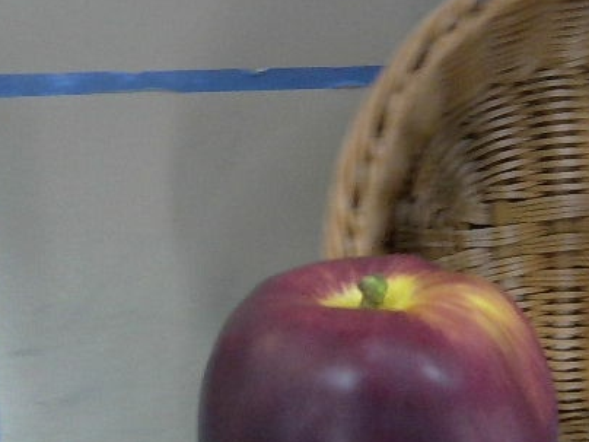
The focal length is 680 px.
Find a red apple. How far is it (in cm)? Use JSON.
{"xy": [379, 398], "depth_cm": 11.8}
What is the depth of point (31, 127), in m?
0.300
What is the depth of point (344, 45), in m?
0.315
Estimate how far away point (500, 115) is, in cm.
30.9
